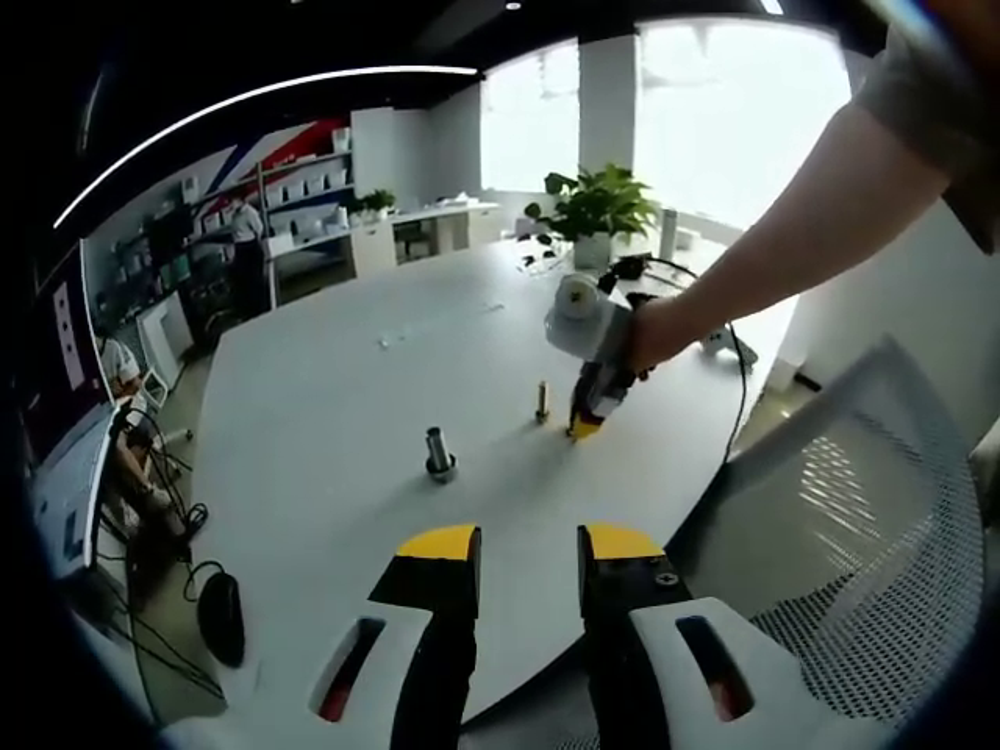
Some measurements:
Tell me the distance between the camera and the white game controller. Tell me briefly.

55.1 cm from the camera.

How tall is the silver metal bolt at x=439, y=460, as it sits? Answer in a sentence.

It's 6.3 cm tall.

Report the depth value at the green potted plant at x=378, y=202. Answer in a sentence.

It's 273.4 cm away.

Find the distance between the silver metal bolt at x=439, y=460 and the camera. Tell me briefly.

Approximately 33.0 cm.

